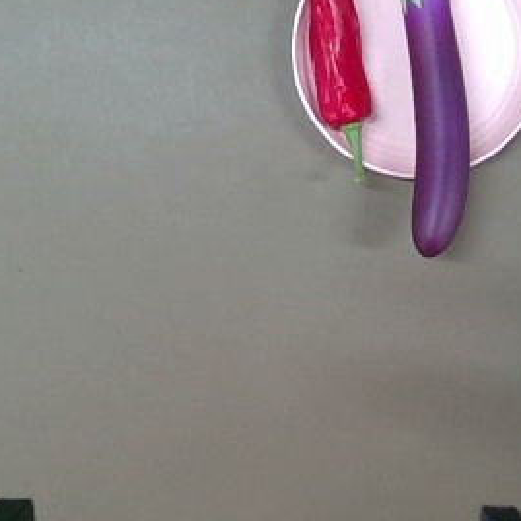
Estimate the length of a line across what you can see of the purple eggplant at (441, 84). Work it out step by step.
Physical size ≈ 3.7 cm
Edges: (412, 86), (463, 83)
Size in the image = √((463 - 412)² + (86 - 83)²) = 51 px
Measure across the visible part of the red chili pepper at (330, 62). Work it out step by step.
Physical size ≈ 3.5 cm
Edges: (313, 65), (360, 58)
Size in the image = √((360 - 313)² + (65 - 58)²) = 48 px
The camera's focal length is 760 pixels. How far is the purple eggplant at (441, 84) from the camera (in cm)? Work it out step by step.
Distance from the camera = focal length · physical size / size in the image = 760 · 3.7 / 51 = 55.1 cm
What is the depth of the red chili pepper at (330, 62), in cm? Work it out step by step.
Distance from the camera = focal length · physical size / size in the image = 760 · 3.5 / 48 = 55.4 cm
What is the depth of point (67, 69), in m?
0.622
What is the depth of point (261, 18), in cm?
60.8
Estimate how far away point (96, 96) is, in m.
0.624
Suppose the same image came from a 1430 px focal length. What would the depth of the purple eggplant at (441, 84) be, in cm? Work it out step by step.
Distance from the camera = focal length · physical size / size in the image = 1430 · 3.7 / 51 = 103.7 cm
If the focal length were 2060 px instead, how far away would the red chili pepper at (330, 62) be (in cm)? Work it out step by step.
Distance from the camera = focal length · physical size / size in the image = 2060 · 3.5 / 48 = 150.2 cm
